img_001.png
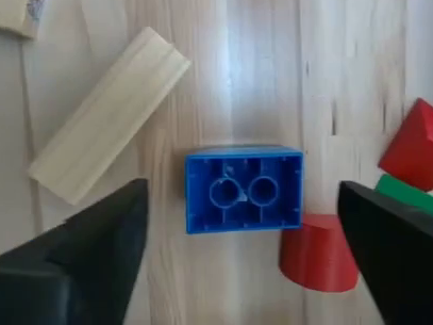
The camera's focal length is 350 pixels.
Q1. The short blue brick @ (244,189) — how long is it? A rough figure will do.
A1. 5 cm

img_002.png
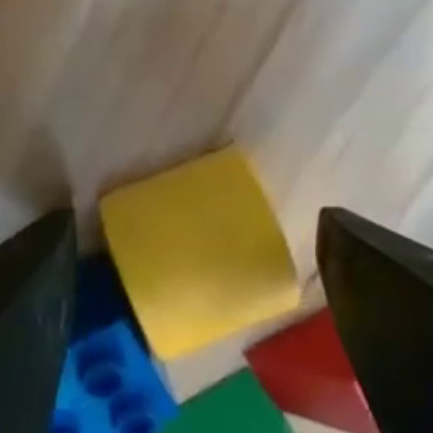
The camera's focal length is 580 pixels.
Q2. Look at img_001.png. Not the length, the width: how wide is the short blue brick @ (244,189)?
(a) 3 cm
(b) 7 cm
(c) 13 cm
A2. a

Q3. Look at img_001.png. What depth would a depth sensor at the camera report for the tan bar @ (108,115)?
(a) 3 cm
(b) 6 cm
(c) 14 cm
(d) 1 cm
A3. c

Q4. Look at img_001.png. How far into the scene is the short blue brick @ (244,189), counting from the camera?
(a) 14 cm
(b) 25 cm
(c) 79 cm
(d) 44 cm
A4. a

